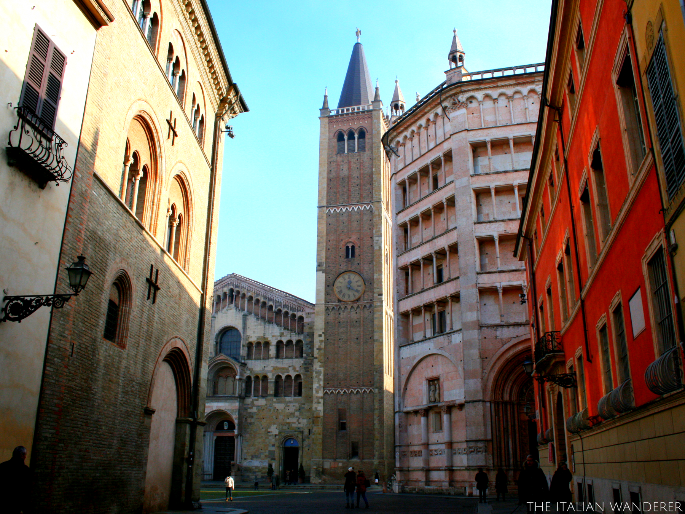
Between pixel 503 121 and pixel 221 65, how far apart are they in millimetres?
14626

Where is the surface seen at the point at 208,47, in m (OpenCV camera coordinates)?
(-4.48, -7.00, 20.66)

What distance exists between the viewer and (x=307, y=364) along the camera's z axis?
51.7 m

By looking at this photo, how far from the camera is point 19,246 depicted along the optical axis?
387 inches

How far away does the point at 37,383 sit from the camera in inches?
408

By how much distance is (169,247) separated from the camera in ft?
62.4

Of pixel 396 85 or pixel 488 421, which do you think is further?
pixel 396 85

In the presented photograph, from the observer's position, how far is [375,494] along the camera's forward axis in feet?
104

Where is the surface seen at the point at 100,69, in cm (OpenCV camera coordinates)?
(-507, -393, 1290)

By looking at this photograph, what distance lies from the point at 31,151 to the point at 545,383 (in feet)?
56.6

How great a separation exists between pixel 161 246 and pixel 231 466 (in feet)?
120

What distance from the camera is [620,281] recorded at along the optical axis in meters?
10.4

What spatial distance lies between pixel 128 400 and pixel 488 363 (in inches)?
658

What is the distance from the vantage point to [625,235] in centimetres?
995

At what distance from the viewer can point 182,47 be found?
1905cm

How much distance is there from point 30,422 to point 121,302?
5.13 meters

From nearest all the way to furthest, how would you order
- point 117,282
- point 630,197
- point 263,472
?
point 630,197 < point 117,282 < point 263,472

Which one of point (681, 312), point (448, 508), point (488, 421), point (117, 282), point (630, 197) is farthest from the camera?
point (488, 421)

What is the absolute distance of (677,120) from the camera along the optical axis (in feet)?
23.2

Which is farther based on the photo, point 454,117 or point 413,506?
point 454,117

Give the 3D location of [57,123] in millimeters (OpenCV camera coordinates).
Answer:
(-5134, -2411, 11117)

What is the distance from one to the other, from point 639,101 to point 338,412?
144ft

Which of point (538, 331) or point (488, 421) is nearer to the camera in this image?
point (538, 331)
